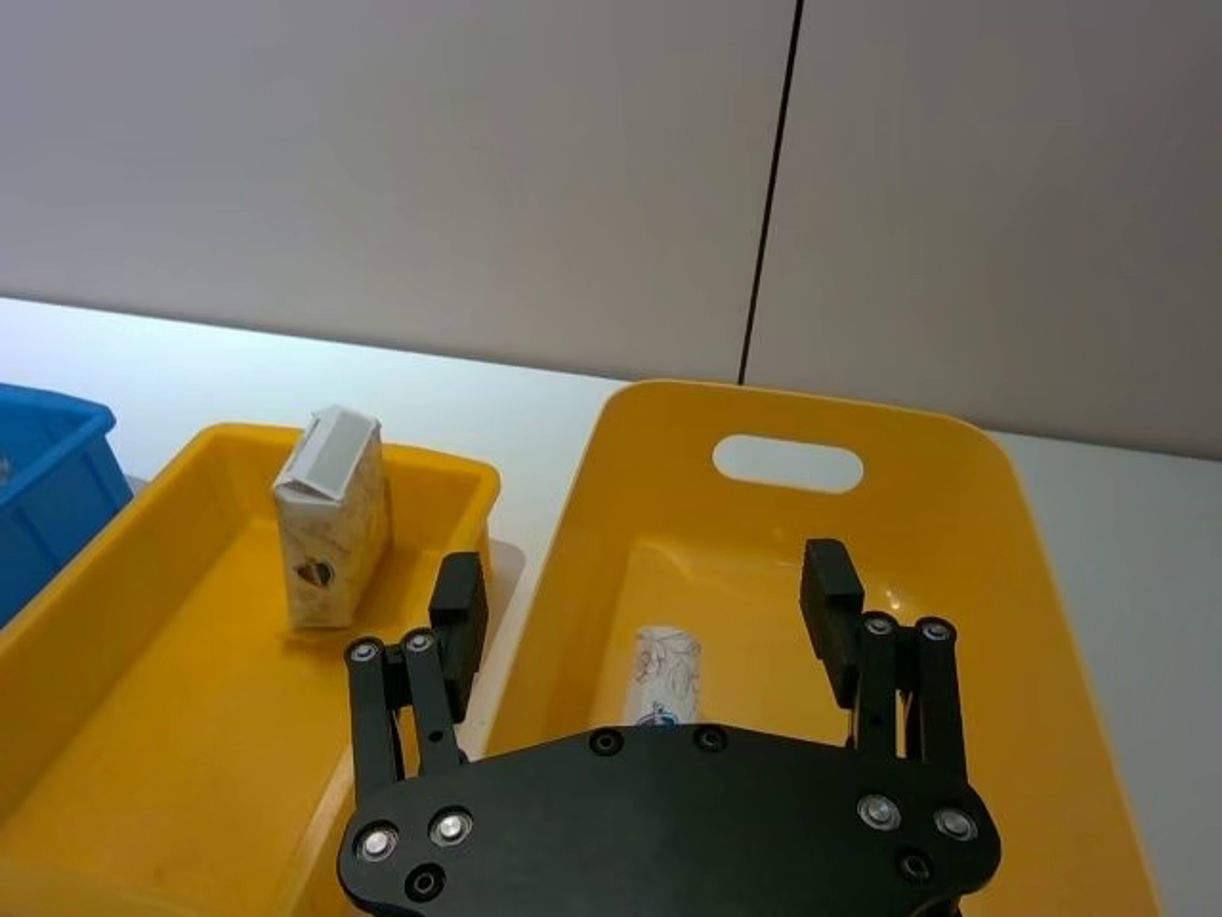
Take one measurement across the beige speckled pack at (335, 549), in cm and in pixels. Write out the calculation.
Actual size: about 11.4 cm
Edges: (323, 410), (343, 627)
Size in pixels = sqrt((343 - 323)^2 + (627 - 410)^2) = 218 px
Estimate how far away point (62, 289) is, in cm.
65.0
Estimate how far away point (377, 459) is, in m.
0.384
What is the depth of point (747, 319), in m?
0.556
